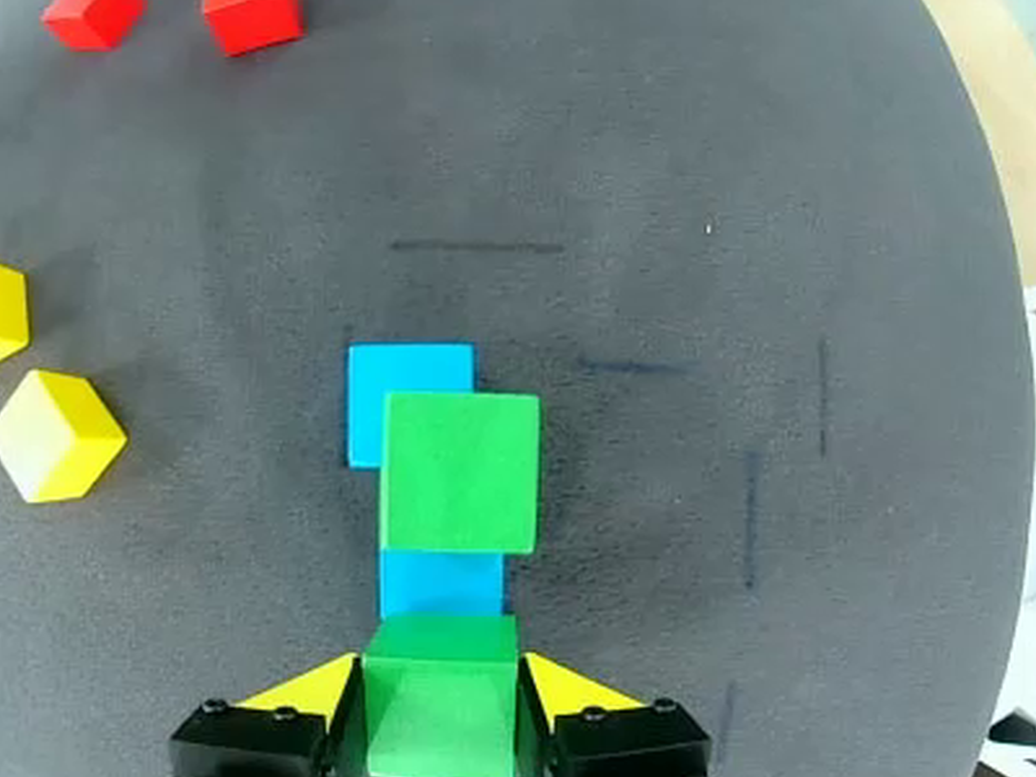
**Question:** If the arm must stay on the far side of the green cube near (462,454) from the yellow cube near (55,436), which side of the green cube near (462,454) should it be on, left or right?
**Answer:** right

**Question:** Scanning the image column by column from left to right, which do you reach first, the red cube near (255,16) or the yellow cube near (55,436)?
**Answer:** the yellow cube

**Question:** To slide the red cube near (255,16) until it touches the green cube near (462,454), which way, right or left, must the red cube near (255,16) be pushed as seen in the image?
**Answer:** right

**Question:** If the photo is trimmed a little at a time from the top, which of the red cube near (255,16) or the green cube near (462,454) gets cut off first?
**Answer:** the red cube

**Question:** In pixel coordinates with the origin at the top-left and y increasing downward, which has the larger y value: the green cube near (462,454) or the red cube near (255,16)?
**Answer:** the green cube

